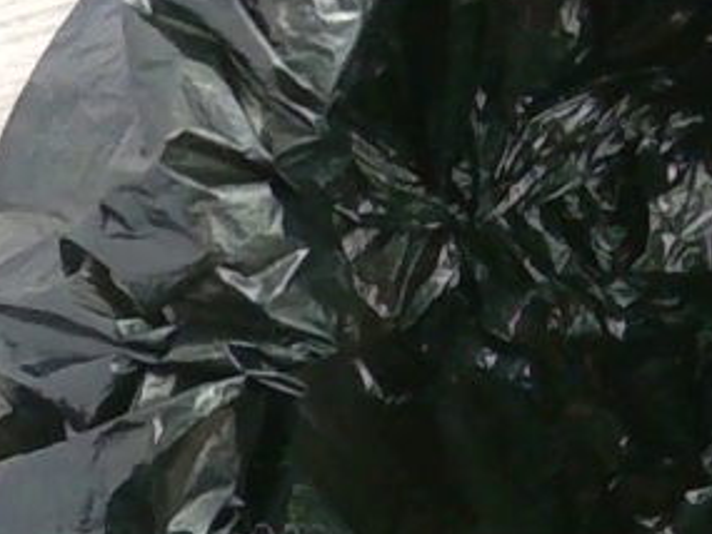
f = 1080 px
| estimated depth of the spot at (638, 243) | 28.8 centimetres |
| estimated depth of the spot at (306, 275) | 10.6 centimetres |
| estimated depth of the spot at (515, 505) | 25.5 centimetres |
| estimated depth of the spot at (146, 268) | 11.1 centimetres |
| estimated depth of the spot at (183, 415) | 9.8 centimetres |
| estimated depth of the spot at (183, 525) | 9.3 centimetres |
